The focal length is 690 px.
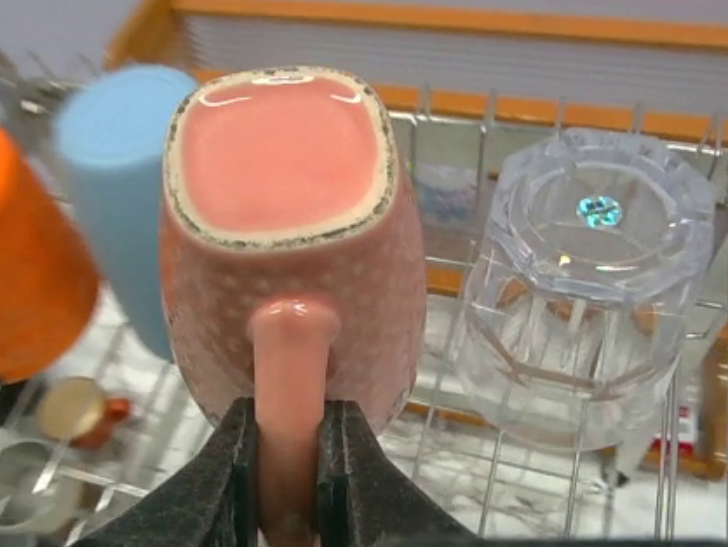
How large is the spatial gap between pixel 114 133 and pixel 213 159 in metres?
0.11

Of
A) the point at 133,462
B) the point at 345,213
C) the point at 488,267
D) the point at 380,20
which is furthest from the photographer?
the point at 133,462

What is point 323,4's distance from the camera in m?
0.51

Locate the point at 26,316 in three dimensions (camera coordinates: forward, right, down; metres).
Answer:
(0.269, -0.136, 0.017)

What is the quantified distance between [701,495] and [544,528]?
0.13 metres

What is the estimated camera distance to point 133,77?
9.34 inches

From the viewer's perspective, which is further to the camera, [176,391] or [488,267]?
[176,391]

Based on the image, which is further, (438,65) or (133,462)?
(133,462)

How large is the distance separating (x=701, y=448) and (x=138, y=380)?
518 mm

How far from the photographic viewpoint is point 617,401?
0.23 m

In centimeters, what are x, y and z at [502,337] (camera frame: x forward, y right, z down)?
(23.6, 4.7, 2.2)

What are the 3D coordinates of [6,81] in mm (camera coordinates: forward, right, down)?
(359, -190, -102)

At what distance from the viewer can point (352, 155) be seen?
0.12 metres

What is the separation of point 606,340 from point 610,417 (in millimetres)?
42

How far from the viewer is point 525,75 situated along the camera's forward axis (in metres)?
0.51

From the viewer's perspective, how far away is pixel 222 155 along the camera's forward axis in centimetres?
12.4

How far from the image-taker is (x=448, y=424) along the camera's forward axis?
2.043ft

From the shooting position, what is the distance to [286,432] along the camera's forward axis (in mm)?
120

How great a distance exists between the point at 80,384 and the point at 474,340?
47.8 cm

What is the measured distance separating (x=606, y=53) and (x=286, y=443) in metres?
0.44

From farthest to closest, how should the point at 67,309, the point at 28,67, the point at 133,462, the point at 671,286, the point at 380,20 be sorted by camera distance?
the point at 28,67
the point at 133,462
the point at 380,20
the point at 67,309
the point at 671,286

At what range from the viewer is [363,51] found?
532 mm

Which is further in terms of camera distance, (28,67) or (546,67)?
(28,67)
